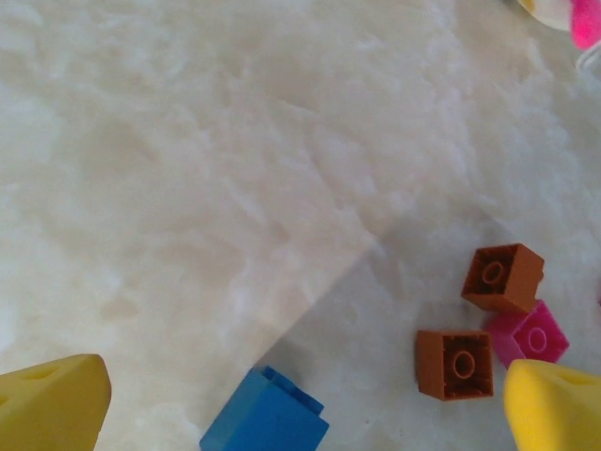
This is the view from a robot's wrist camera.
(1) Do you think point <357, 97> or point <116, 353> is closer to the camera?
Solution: point <116, 353>
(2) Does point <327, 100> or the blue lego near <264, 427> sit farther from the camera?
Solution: point <327, 100>
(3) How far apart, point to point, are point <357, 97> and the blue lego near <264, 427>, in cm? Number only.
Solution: 17.1
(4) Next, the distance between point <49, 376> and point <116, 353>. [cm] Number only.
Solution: 9.3
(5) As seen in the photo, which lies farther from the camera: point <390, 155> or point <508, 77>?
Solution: point <508, 77>
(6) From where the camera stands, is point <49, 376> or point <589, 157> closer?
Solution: point <49, 376>
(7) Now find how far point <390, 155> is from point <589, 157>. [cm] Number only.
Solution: 16.8
